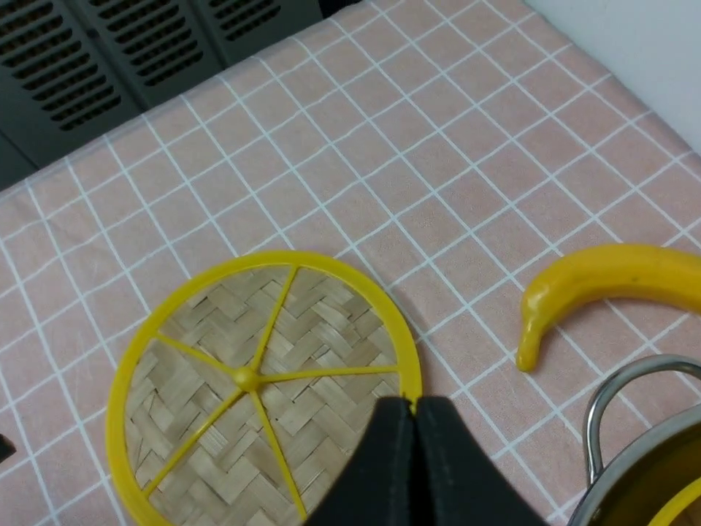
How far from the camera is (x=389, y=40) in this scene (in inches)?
23.72

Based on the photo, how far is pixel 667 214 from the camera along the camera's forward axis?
45.9 cm

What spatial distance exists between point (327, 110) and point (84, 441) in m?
0.324

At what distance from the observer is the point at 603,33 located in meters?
0.475

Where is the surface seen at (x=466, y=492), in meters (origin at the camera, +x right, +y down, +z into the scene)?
(0.015, 0.029, 0.083)

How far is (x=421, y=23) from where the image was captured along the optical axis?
0.604 m

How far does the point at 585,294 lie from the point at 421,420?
1.169ft

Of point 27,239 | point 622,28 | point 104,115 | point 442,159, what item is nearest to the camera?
point 622,28

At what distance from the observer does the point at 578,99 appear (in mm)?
524

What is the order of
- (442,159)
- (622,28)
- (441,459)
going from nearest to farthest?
(441,459)
(622,28)
(442,159)

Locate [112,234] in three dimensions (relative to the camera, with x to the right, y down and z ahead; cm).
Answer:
(-19.8, -2.4, 56.8)

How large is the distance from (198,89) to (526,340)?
387mm

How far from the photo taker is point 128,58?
749 mm

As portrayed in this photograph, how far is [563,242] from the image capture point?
46.8cm

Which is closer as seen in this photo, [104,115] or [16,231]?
[16,231]

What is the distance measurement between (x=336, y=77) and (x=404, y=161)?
0.386 feet

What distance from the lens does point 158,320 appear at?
0.502 metres

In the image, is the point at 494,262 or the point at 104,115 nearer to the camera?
the point at 494,262

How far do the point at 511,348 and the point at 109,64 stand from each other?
54.7 cm

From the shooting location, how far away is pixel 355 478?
3.45 inches

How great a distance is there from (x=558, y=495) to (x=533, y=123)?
0.935 ft

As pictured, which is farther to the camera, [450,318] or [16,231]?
[16,231]

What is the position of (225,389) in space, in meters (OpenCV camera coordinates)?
(-0.085, 0.087, 0.460)
